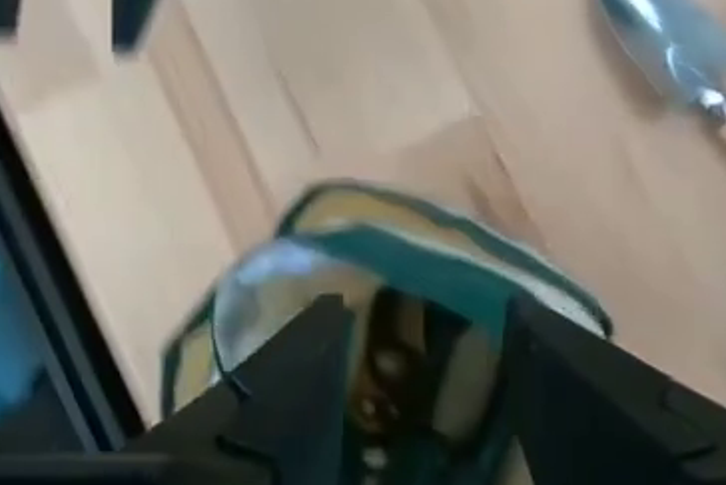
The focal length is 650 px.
the trowel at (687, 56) separation from fingertips = 0.206 metres
